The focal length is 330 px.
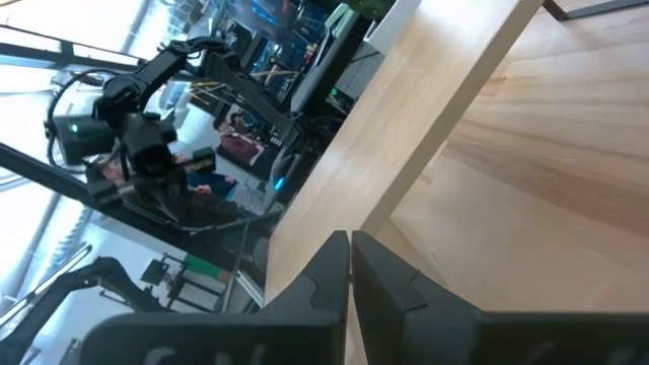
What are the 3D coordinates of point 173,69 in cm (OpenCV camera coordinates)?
(-29.6, -22.8, 64.7)

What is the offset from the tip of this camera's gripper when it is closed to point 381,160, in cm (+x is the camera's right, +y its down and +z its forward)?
(3.0, -3.5, 12.0)

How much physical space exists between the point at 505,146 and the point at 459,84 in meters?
0.20

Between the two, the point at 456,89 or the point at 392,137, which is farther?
the point at 392,137

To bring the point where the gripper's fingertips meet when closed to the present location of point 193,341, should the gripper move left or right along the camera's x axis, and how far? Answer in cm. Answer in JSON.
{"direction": "left", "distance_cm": 2.4}

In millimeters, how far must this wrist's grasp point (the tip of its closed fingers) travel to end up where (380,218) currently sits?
97

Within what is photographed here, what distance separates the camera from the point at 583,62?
30.8 cm

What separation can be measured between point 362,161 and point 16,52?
3330mm

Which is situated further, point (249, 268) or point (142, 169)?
point (249, 268)

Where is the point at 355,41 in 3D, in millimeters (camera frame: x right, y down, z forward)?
(103, -464, 1058)

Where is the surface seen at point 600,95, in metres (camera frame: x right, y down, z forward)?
(0.233, -0.075, 0.273)

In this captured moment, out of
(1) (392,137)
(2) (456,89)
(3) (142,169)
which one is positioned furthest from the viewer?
(3) (142,169)

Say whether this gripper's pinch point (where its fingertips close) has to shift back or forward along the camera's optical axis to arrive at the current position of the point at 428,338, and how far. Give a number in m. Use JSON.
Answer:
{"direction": "back", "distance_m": 0.060}

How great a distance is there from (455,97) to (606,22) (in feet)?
0.81

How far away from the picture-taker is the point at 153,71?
61.1 cm

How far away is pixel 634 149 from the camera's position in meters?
0.23

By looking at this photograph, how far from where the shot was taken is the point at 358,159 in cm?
27.5

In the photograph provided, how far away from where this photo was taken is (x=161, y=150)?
1.536 feet

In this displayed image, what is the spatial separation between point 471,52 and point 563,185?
149 millimetres

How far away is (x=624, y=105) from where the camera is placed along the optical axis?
0.824 feet

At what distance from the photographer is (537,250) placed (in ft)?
0.84

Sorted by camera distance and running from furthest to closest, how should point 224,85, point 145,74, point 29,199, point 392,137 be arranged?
1. point 29,199
2. point 224,85
3. point 145,74
4. point 392,137

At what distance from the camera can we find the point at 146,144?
1.495ft

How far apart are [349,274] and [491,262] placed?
0.26 meters

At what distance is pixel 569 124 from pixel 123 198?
55.1 cm

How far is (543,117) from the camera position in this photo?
32.0 cm

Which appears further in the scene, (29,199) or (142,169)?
(29,199)
